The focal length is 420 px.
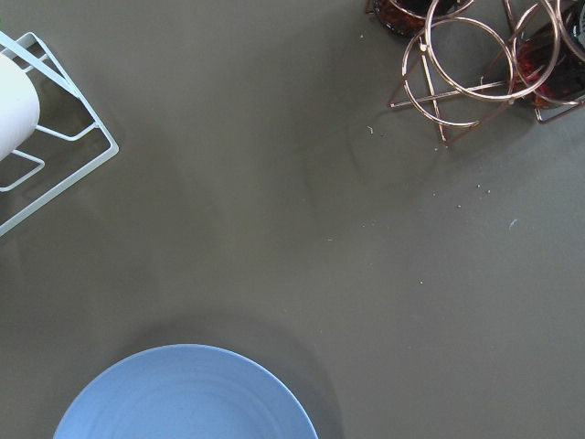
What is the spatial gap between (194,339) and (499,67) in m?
0.371

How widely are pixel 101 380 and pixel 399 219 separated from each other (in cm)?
28.7

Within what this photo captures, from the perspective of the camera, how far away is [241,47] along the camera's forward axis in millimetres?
390

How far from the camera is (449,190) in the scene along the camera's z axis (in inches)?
15.13

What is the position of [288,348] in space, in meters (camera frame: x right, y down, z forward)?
(-0.004, 0.113, 0.376)

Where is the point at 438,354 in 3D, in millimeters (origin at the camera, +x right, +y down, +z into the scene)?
(129, 118, 375)

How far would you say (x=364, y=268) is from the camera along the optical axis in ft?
1.245

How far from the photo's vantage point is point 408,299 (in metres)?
0.378

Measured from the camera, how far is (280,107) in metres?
0.388

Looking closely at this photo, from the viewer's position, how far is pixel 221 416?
0.368 meters

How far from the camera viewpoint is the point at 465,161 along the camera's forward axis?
386 mm

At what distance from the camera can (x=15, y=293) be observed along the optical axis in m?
0.377

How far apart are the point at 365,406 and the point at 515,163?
0.844 feet

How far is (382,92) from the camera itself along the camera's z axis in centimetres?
39.0

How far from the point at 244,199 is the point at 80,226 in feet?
0.487

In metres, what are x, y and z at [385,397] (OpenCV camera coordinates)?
(0.081, 0.155, 0.373)

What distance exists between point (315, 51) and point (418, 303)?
0.247 metres

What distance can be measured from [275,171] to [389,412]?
0.235 m
